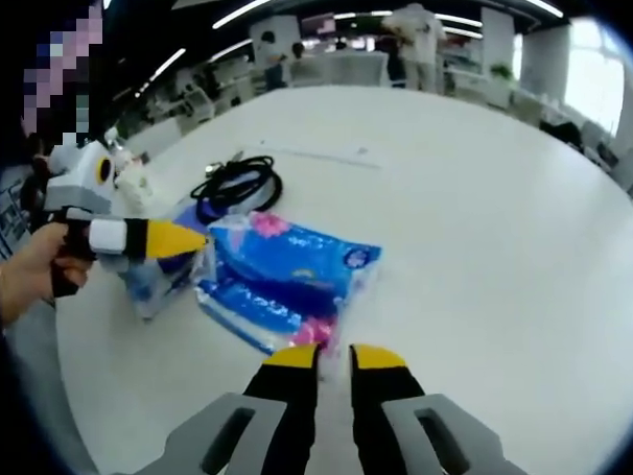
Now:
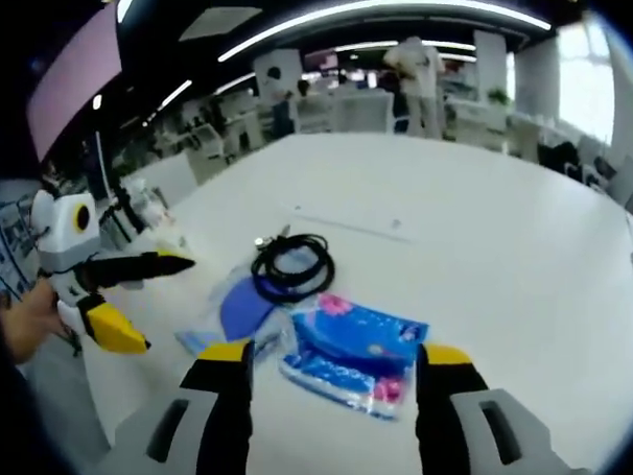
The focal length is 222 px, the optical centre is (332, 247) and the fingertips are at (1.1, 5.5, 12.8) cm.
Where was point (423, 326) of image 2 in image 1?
[375, 249]
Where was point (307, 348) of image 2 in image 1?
[228, 274]
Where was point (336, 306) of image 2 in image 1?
[272, 226]
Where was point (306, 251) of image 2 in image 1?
[254, 174]
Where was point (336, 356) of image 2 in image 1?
[251, 279]
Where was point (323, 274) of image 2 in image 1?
[268, 194]
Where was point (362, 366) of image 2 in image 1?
[283, 296]
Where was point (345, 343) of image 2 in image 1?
[265, 265]
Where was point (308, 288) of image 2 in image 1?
[248, 207]
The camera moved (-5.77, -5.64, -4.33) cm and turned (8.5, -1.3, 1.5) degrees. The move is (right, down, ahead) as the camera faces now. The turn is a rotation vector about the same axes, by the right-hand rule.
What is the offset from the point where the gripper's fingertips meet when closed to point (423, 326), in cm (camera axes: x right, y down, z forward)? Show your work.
Match in image 1: (375, 249)
Lens distortion: too large to triangulate
Depth ~ 20.7 cm
Right of the camera ~ 9.5 cm
Down from the camera ~ 8.3 cm
From the fingertips = (right, down, depth) - fingertips = (9.5, 8.3, 20.7) - (1.1, 5.5, 12.8) = (8.4, 2.8, 7.9) cm
Between the fingers? no
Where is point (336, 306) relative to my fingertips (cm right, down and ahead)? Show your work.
Match in image 1: (272, 226)
Lens distortion: small
Without the rotation = (272, 226) rotated by (-8.5, 1.3, -1.5) degrees = (277, 261)
Parallax in x = 277 - 336 = -59 px
Pixels from centre = 277 - 332 = -55 px
Depth = (focal length * move right - pixels from centre * move ahead) / parallax = (222 * (-5.77) - (-55) * (-4.33)) / (-59) = (-1280.94 - 238.15) / (-59) = -1519.09 / (-59) = 25.7 cm
Right of the camera ~ 0.5 cm
Down from the camera ~ 7.1 cm
From the fingertips = (right, down, depth) - fingertips = (0.5, 7.1, 25.7) - (1.1, 5.5, 12.8) = (-0.6, 1.6, 12.9) cm
Between the fingers? no
